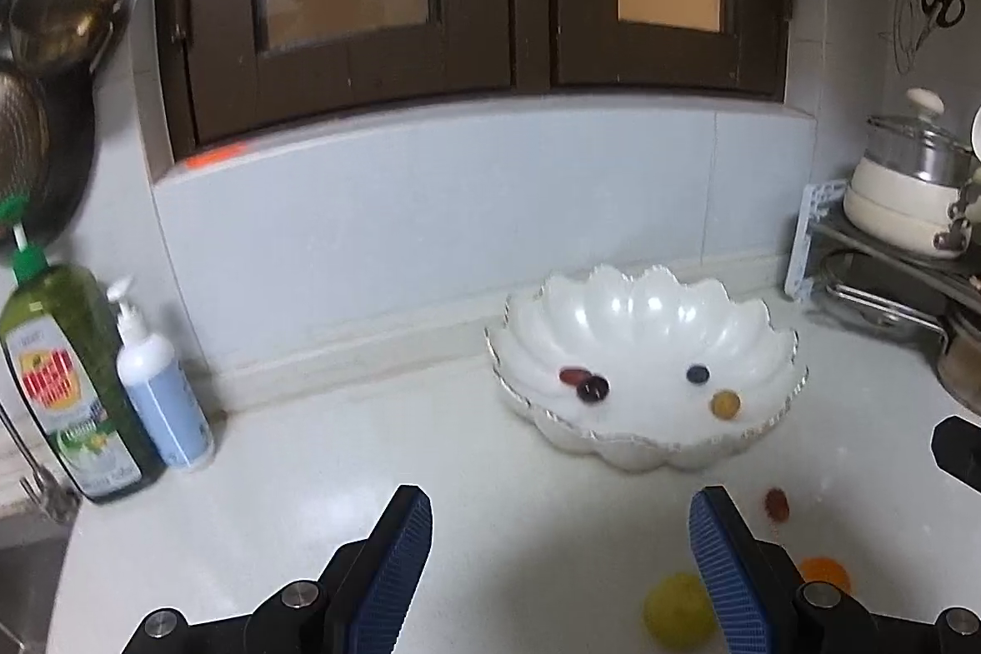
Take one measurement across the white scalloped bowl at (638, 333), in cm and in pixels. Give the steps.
True span ≈ 27.3 cm
Edge pixels: (493, 366), (805, 371)
Span in the image = √((805 - 493)² + (371 - 366)²) = 312 px
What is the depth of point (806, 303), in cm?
65.9
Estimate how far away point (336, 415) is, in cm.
46.6
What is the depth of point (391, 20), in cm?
41.6
